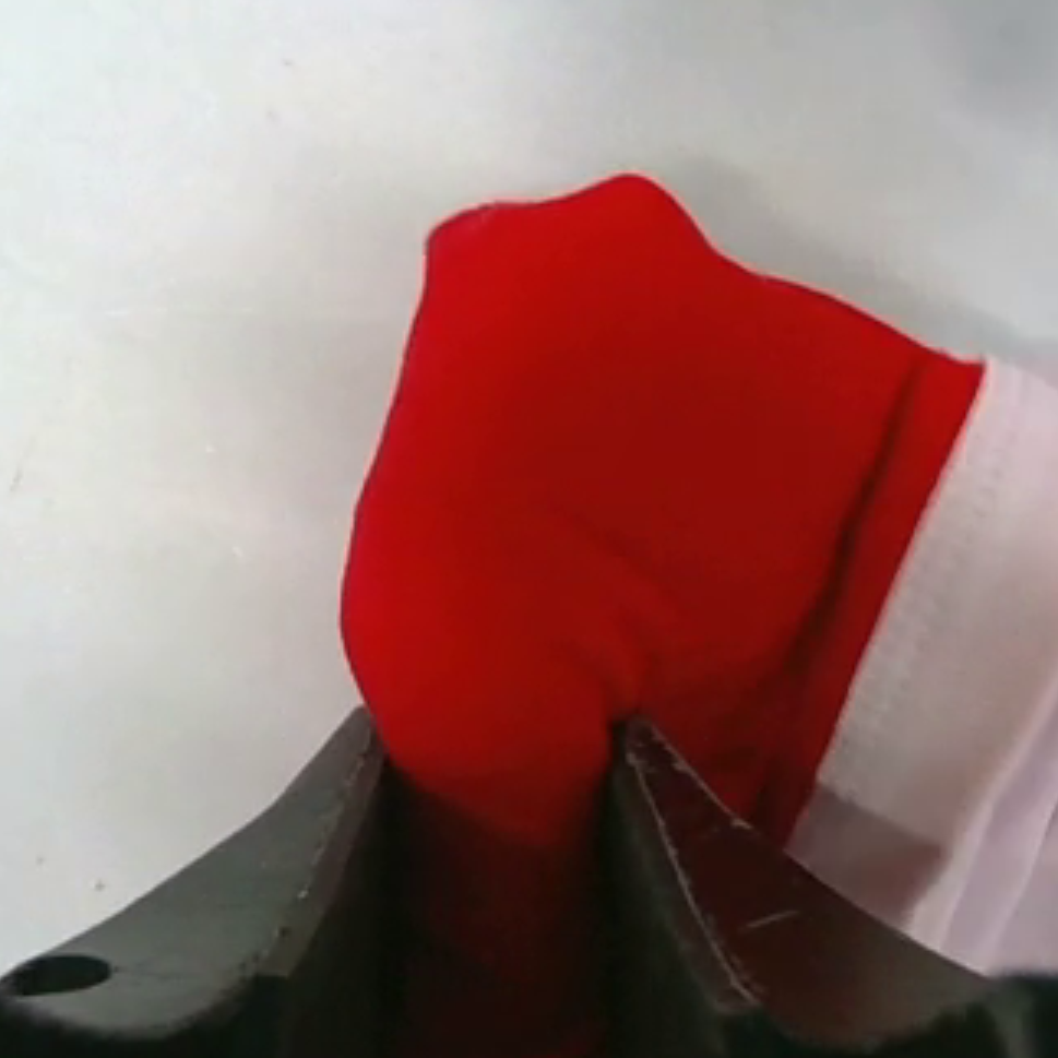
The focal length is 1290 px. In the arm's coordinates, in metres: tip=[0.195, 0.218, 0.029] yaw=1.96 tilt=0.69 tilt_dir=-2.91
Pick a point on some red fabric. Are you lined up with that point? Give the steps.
Red fabric: pixel (660, 466)
Going straight down, the gripper lands at: (499, 737)
Error right in the image ≈ 0.014 m
Error up in the image ≈ 0.034 m
Image right, in the arm's axes = (cos(yaw), sin(yaw)) = (cos(1.96), sin(1.96)) = (-0.379, 0.925)
Image up, in the arm's axes = (-sin(yaw), cos(yaw)) = (-0.925, -0.379)
Move = error right × image right + error up × image up = 0.014 × (-0.379, 0.925) + 0.034 × (-0.925, -0.379) = (-0.037, 0.000) m
Target = tip + move = (0.195, 0.218) + (-0.037, 0.000) = (0.158, 0.218) m
Length of the move = √((-0.037)² + 0.000²) = 0.037 m
Lined up (within 0.02 m)? 0.037 ≥ 0.02, so no
